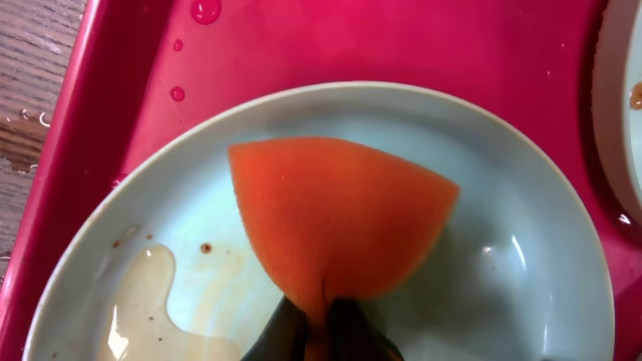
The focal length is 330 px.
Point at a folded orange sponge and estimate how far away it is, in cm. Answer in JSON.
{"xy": [341, 216], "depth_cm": 9.3}
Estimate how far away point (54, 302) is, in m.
0.090
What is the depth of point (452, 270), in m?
0.120
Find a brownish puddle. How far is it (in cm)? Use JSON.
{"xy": [150, 301], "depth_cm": 10.2}
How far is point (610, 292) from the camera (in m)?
0.108
